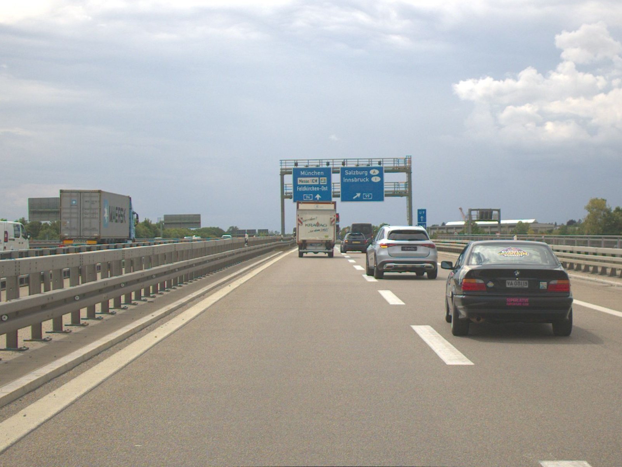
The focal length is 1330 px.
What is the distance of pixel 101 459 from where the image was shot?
880 cm

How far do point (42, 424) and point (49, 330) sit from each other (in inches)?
263

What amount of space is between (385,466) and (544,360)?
7.12 metres

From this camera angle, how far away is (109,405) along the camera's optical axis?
1140 cm

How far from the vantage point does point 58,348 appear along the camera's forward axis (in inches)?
620

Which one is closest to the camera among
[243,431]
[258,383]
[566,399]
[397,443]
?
[397,443]

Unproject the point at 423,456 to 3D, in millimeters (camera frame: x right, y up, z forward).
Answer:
(756, -1480, 8917)

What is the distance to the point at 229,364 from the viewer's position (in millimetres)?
14683

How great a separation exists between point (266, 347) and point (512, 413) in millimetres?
6316

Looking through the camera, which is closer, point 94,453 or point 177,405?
point 94,453

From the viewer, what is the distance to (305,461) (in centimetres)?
867

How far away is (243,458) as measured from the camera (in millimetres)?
8849

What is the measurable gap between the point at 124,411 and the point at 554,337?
29.4 ft

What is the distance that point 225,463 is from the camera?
28.2 ft

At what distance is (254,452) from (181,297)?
1821cm

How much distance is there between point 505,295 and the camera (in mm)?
17010

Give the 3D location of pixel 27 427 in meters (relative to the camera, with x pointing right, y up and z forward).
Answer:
(-2.14, -1.45, 10.09)

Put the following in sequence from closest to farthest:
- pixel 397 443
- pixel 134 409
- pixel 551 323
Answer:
pixel 397 443 < pixel 134 409 < pixel 551 323

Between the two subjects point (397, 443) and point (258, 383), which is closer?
point (397, 443)

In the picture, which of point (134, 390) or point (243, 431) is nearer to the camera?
point (243, 431)

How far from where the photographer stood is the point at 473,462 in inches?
343

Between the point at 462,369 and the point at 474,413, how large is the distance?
11.5 feet

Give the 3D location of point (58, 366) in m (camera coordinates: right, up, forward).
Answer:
(-2.62, -1.37, 13.86)
